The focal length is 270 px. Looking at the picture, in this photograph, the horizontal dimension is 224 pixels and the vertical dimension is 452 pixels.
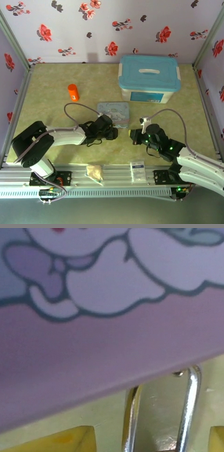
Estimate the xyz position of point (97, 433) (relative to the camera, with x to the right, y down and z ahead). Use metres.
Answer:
(-0.006, 0.037, 0.109)

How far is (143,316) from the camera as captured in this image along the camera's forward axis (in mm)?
37

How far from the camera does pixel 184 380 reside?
0.395ft

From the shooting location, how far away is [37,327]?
3.3 cm

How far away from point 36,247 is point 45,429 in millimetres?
85

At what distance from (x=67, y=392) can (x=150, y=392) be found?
0.087 meters

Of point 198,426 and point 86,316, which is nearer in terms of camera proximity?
point 86,316

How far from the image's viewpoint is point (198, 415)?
0.121 metres

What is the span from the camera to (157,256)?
0.125ft

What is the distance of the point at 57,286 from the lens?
0.034 meters

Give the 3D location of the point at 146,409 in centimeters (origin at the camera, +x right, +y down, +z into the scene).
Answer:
(1.5, 3.0, 11.5)

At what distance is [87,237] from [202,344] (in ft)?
0.072

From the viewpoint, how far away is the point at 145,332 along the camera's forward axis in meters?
0.037

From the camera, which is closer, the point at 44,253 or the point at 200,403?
the point at 44,253

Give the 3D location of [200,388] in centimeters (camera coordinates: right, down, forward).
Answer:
(4.1, 2.3, 12.2)

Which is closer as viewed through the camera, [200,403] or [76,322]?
[76,322]

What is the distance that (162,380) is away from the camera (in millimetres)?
117

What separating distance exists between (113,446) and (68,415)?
2.2cm

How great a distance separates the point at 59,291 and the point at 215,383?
0.110m

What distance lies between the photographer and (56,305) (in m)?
0.034
